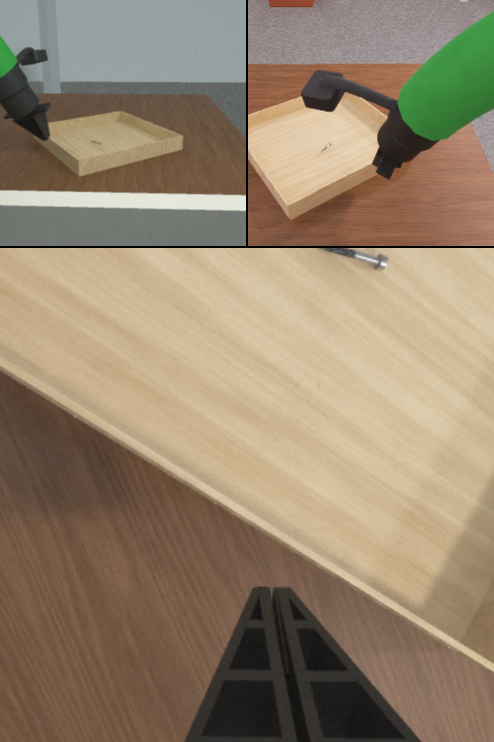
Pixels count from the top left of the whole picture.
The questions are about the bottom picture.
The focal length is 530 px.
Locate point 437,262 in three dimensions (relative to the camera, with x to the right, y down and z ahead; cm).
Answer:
(7.3, -9.0, 20.5)

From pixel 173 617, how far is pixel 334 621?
6.2 centimetres

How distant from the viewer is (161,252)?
0.17 meters

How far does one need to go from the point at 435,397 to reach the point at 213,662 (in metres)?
0.13

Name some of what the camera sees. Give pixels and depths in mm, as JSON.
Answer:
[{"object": "bolt", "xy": [374, 261], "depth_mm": 192}, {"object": "tray", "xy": [276, 335], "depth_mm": 187}]

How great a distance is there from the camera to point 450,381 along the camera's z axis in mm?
213

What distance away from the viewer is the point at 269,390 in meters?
0.19

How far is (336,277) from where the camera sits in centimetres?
19.2

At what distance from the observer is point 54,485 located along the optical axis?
0.560 feet

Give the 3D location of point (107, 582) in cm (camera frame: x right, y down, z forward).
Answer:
(-4.8, 2.9, 18.0)

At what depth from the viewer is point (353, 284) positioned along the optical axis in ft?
0.64

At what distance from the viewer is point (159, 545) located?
185mm

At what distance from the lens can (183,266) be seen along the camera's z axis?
0.569 feet
